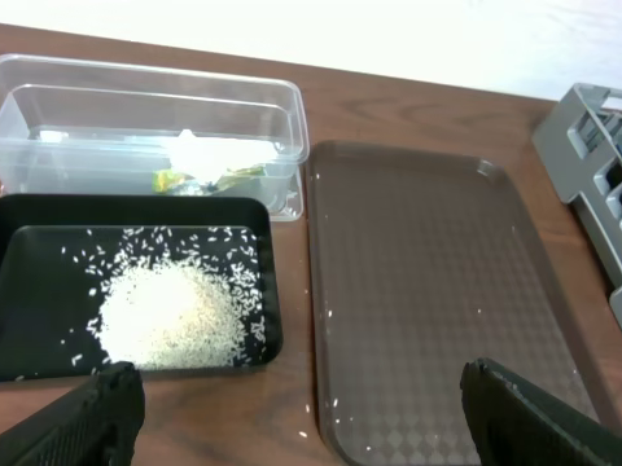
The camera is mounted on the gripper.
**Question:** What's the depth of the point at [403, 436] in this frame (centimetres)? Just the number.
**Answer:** 37.3

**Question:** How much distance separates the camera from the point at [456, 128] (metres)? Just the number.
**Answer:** 0.674

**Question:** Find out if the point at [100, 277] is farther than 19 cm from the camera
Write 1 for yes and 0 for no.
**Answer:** 1

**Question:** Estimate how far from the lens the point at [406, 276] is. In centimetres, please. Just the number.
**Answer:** 47.9

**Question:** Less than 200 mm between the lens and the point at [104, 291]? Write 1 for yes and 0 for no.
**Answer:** 0

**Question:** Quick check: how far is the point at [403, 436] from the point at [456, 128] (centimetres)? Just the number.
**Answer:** 48.3

